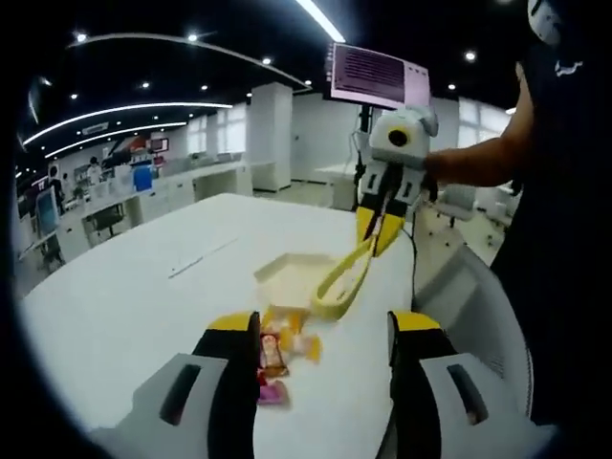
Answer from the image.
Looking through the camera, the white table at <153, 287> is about 0.38 metres away.
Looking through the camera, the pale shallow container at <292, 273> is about 0.49 metres away.
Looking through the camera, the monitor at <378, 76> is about 0.78 metres away.
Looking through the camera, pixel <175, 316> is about 0.32 metres away.
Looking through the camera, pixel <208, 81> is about 3.17 metres away.
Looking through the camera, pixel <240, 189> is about 3.07 metres away.
